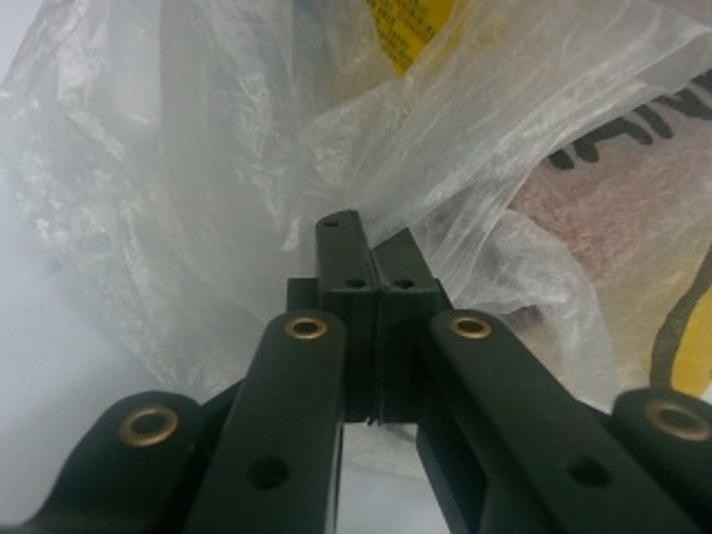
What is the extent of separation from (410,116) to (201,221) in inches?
2.65

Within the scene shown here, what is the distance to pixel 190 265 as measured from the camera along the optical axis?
13.6cm

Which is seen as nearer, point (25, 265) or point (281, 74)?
point (25, 265)

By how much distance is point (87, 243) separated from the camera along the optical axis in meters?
0.128

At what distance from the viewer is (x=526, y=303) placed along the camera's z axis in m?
0.116

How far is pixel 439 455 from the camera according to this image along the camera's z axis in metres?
0.078

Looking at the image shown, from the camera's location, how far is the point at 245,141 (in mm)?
149

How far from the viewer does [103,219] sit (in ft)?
0.432

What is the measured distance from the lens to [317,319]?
79 millimetres

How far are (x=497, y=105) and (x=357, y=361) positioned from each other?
6.9 centimetres

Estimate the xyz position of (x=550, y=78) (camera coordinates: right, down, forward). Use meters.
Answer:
(0.044, -0.043, 0.112)

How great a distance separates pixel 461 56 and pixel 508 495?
99 mm

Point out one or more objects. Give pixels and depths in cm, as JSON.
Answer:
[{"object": "bag", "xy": [221, 201], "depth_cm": 14.5}]

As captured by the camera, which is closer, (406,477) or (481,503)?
(481,503)

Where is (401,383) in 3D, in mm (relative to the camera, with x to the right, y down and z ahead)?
(8, 21, 86)

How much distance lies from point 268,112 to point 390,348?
0.317 feet

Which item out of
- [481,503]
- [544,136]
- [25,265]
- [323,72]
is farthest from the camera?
[323,72]

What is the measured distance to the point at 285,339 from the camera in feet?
0.242
